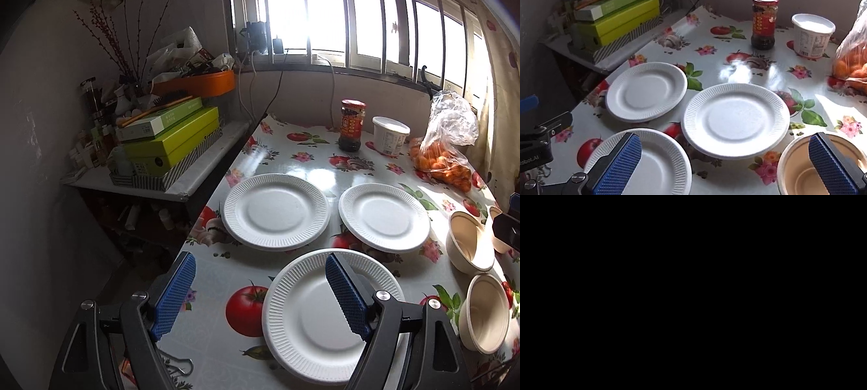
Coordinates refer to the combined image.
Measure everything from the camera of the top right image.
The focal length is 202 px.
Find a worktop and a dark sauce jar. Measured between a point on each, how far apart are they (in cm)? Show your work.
Worktop: at (734, 184), depth ≈ 24.5 cm
Dark sauce jar: at (765, 22), depth ≈ 48.6 cm
Difference across the image ≈ 29.5 cm
Depth difference = 48.6 - 24.5 = 24.1 cm
Total distance = √(difference across the image² + depth difference²) = √(29.5² + 24.1²) = 38.1 cm
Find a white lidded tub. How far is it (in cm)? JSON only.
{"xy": [813, 35], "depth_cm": 44.8}
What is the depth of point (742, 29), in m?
0.643
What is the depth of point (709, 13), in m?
0.714
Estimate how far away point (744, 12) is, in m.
0.744
